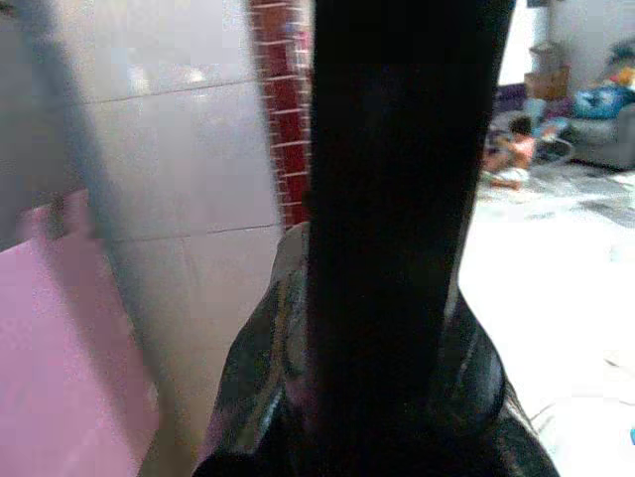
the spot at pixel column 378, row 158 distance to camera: 6.1 cm
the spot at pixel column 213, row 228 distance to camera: 70.9 cm
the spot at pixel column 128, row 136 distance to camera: 66.5 cm
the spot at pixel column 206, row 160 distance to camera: 66.7 cm
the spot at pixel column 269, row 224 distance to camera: 69.6 cm
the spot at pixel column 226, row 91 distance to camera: 63.0 cm
